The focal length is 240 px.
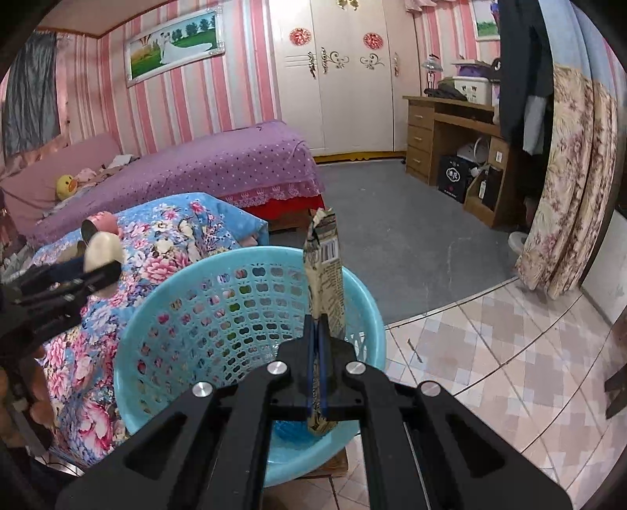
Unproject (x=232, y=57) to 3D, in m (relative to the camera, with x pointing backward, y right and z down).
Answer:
(-1.976, -0.957, -2.331)

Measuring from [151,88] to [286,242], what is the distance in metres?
2.819

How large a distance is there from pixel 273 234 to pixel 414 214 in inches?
33.10

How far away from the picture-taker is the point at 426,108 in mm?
1475

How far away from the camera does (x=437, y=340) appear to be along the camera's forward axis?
68.7cm

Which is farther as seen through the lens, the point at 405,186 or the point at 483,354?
the point at 405,186

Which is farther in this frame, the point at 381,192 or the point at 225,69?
the point at 225,69

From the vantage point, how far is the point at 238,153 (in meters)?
0.964

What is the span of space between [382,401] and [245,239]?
1.810 feet

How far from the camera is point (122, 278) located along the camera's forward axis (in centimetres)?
26.6

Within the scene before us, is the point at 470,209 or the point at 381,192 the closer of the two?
the point at 470,209

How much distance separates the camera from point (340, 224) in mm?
1333

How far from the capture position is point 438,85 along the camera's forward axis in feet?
4.984

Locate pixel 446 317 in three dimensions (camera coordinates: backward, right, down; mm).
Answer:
(-750, 472, 215)

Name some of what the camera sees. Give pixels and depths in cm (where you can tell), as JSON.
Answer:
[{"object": "flowered curtain", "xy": [568, 196]}, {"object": "dark printed snack wrapper", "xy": [325, 267], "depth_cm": 11.5}, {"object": "basket", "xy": [196, 298], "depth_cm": 26.9}, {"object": "wooden desk", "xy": [442, 129], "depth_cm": 147.1}, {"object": "purple bed", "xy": [220, 164], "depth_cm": 95.2}]

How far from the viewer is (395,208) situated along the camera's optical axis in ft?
4.776

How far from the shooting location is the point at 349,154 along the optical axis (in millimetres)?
2385

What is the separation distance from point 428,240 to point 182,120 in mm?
2933
